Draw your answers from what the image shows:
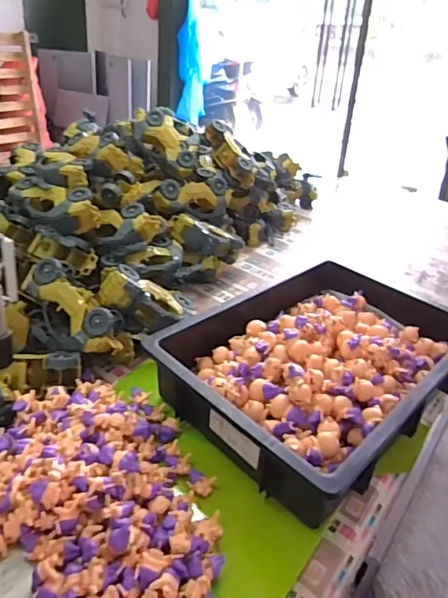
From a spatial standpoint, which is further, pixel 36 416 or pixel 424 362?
pixel 424 362

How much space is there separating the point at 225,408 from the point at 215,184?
1.831ft

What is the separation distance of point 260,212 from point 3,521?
2.833 ft

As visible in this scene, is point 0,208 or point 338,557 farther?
point 0,208

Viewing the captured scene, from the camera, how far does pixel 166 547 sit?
51.5cm

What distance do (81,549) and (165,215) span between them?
62.2 centimetres

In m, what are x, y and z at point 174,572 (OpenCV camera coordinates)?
(-0.047, 0.253, 0.494)

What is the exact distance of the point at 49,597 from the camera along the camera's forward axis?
0.47 meters

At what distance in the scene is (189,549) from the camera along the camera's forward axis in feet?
1.67

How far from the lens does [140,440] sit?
62.8 cm

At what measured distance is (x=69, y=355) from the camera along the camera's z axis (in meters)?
0.69

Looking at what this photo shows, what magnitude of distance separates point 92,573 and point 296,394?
0.906 feet

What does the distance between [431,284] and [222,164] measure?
21.77 inches

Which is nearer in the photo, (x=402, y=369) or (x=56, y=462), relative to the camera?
(x=56, y=462)

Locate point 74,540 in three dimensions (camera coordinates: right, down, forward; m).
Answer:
(-0.146, 0.232, 0.509)

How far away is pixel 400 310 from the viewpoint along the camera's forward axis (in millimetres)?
863

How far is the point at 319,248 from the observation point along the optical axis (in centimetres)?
127.4

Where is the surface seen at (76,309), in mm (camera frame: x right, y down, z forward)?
(-215, 11, 708)

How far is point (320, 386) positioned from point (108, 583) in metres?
0.30

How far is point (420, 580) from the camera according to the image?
1.27 m

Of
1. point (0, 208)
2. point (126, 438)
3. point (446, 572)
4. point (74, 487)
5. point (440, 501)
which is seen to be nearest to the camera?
point (74, 487)

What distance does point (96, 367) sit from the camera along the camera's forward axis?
774 mm

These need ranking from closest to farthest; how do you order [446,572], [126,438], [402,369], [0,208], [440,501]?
[126,438] → [402,369] → [0,208] → [446,572] → [440,501]
